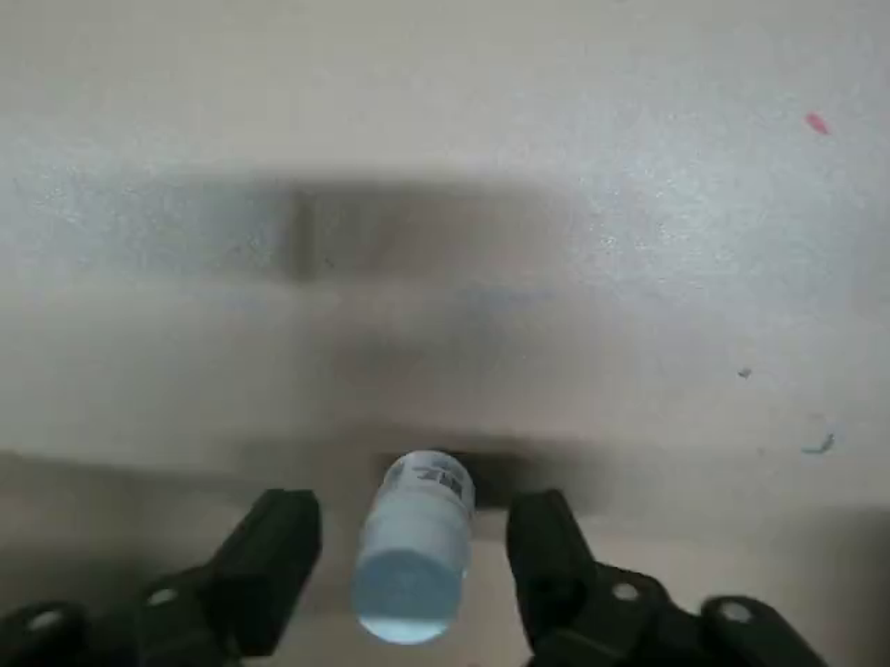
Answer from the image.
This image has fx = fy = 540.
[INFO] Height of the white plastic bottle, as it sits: 5.8 cm.
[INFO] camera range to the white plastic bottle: 13.4 cm.
